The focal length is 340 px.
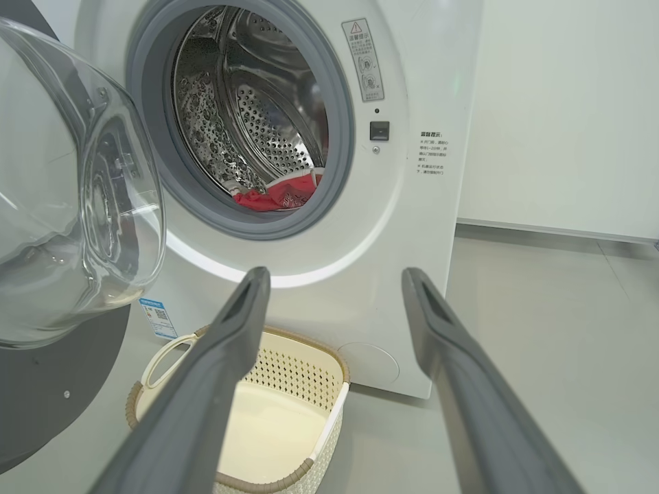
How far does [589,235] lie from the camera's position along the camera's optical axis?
0.928 meters

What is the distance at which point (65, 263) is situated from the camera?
0.253 meters

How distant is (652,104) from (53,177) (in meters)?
1.104

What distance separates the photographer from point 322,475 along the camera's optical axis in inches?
17.58

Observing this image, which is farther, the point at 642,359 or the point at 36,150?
the point at 642,359

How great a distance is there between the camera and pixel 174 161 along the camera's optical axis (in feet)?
1.747

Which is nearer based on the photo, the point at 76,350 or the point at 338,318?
the point at 76,350

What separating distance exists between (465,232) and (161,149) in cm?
95.5

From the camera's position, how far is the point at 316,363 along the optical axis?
1.760ft

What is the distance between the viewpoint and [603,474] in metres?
0.451

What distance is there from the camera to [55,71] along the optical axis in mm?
272

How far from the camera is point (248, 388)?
608 millimetres

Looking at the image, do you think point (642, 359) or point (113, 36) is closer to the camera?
point (113, 36)

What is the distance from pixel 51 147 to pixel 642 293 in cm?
114.8

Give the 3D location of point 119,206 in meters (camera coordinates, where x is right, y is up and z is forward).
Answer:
(-0.199, 0.038, 0.312)

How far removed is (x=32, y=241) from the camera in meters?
0.236

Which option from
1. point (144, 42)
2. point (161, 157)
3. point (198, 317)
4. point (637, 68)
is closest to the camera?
point (144, 42)

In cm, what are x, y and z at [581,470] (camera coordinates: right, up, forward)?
(36.7, -32.4, 45.4)

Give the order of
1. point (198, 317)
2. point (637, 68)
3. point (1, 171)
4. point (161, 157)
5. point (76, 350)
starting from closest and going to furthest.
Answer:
point (1, 171) < point (76, 350) < point (161, 157) < point (198, 317) < point (637, 68)

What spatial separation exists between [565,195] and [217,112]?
903mm

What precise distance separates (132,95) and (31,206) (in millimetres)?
289

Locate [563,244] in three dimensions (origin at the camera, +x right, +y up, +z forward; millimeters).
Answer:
(718, 8, 1034)

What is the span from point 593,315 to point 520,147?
445 millimetres
